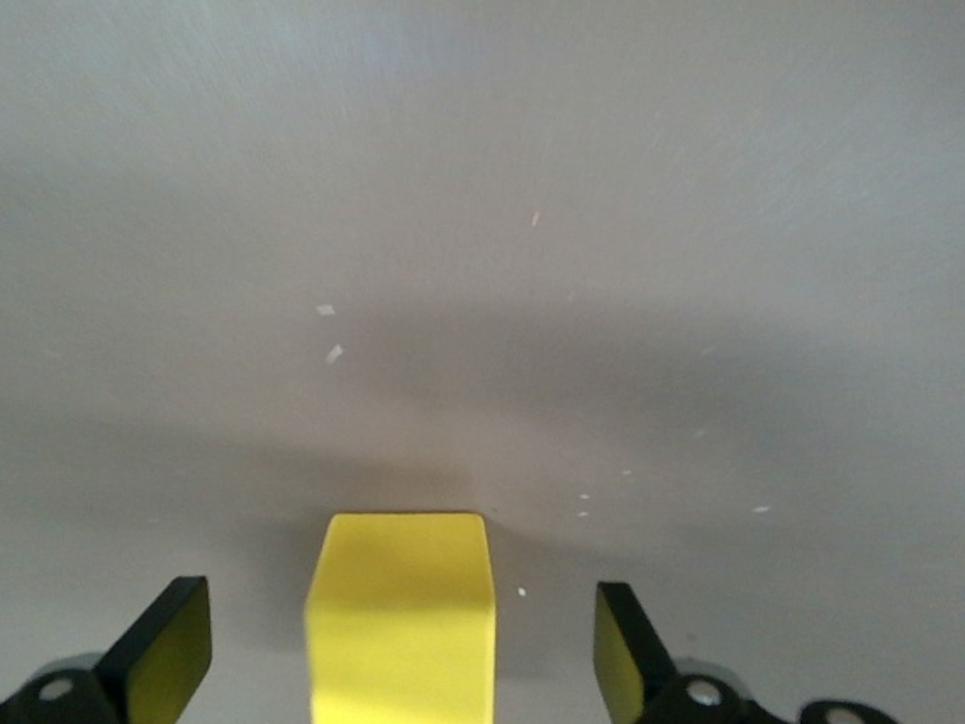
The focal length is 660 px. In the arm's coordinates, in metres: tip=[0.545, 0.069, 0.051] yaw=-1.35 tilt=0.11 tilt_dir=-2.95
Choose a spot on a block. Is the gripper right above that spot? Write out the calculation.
Block: at (401, 626)
Spot straight below the gripper: (409, 588)
Offset right in the image ~ -0.001 m
Offset up in the image ~ -0.006 m
Image right, in the arm's axes = (cos(yaw), sin(yaw)) = (cos(-1.35), sin(-1.35)) = (0.219, -0.976)
Image up, in the arm's axes = (-sin(yaw), cos(yaw)) = (0.976, 0.219)
Move = offset right * image right + offset up * image up = -0.001 * (0.219, -0.976) + (-0.006) * (0.976, 0.219) = (-0.006, 0.000) m
New position = tip + move = (0.545, 0.069) + (-0.006, 0.000) = (0.539, 0.069) m
Distance to move = sqrt((-0.006)**2 + 0.000**2) = 0.006 m
Lined up (within 0.02 m)? 0.006 < 0.02, so yes
